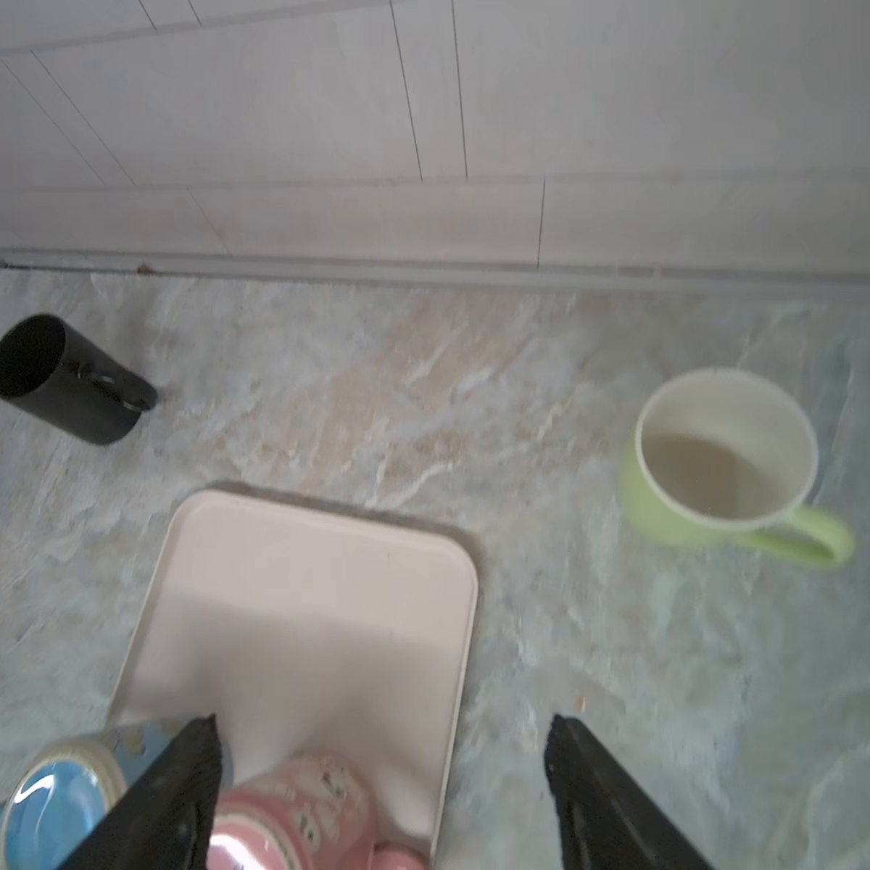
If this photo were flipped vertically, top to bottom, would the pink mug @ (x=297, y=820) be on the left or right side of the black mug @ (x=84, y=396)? right
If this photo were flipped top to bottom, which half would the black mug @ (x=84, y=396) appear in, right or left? left
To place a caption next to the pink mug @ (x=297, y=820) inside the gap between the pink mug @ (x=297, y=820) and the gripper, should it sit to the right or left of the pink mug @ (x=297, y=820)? right
